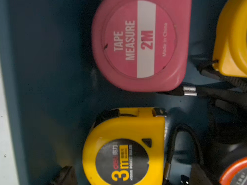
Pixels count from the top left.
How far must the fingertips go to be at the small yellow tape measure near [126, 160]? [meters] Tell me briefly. Right now, the small yellow tape measure near [126, 160] is 0.006 m from the gripper tips.
